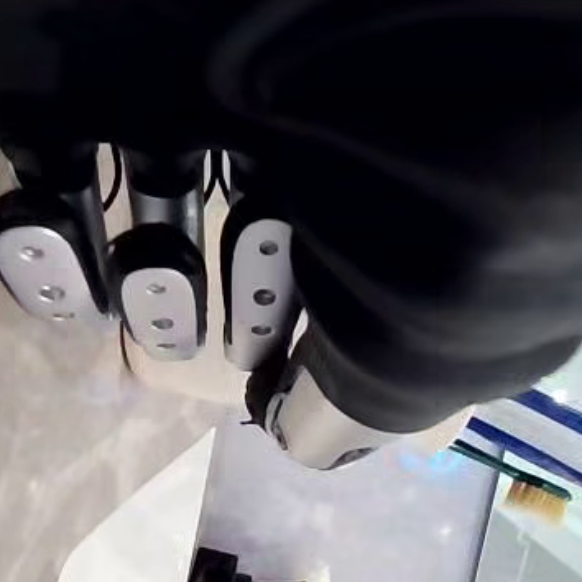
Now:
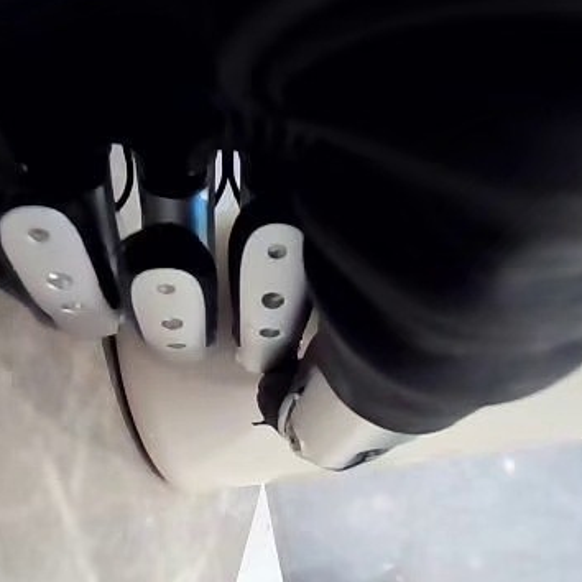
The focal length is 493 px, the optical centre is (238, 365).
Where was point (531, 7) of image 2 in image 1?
on the gripper
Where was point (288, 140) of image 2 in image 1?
on the gripper
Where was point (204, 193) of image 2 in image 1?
on the gripper
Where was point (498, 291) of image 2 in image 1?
on the gripper
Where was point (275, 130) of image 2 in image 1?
on the gripper
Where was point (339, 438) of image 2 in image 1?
on the gripper
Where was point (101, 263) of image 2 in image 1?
on the gripper
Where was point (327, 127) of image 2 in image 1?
on the gripper
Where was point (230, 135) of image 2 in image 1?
on the gripper
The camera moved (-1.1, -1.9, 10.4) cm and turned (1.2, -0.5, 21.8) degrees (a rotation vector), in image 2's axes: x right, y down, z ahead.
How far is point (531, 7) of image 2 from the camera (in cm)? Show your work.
Match in image 1: it moves with the camera, so can't triangulate
Estimated depth ≈ 3.7 cm
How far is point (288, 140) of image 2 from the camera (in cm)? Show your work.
Match in image 1: it moves with the camera, so can't triangulate
Estimated depth ≈ 5.8 cm
